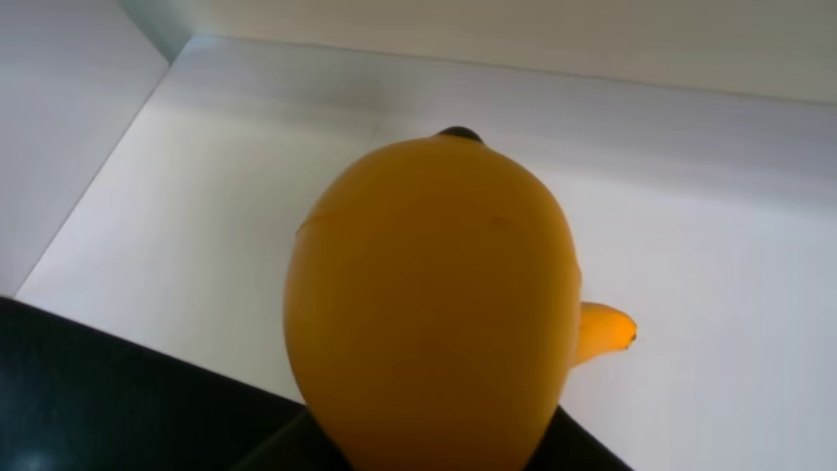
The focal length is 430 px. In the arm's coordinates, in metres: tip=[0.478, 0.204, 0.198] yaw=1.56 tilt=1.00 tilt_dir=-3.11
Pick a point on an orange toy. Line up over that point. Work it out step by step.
Orange toy: at (432, 314)
Spot straight below the gripper: (410, 393)
Gap right in the picture: about 0.007 m
Gap up in the picture: about 0.006 m
Picture right, in the arm's axes = (cos(yaw), sin(yaw)) = (cos(1.56), sin(1.56)) = (0.011, 1.000)
Picture up, in the arm's axes = (-sin(yaw), cos(yaw)) = (-1.000, 0.011)
Move = gap right * picture right + gap up * picture up = 0.007 * (0.011, 1.000) + 0.006 * (-1.000, 0.011) = (-0.006, 0.007) m
Target = tip + move = (0.478, 0.204) + (-0.006, 0.007) = (0.472, 0.211) m
Distance to move = sqrt((-0.006)^2 + 0.007^2) = 0.009 m
Lined up to begin with (within 0.02 m)? 0.009 < 0.02, so yes
